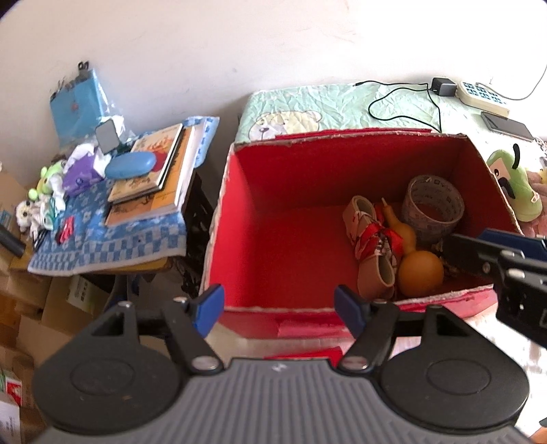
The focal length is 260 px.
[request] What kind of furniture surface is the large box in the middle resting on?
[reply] A table with a patterned cover
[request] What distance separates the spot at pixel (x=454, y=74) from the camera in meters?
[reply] 0.503
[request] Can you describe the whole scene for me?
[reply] A large open red box sits on a covered table against a pale wall, with a few rounded brown and orange objects gathered at its right end. To the left, a smaller surface with a blue checked cloth holds books, soft toys and other odds and ends. Dark gripper parts fill the bottom of the view and reach in from the right.
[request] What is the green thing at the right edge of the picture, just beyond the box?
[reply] A plush toy
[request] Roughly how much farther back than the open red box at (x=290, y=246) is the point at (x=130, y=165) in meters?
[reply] 0.105
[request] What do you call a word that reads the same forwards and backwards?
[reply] A palindrome
